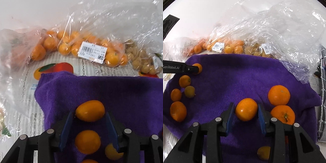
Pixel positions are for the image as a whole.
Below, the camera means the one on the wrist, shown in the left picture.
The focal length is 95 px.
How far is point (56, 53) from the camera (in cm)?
21.5
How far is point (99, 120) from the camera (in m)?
0.145
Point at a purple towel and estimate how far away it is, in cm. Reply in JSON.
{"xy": [129, 93], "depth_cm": 17.3}
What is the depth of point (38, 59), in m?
0.189
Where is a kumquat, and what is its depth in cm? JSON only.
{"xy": [90, 111], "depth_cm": 11.9}
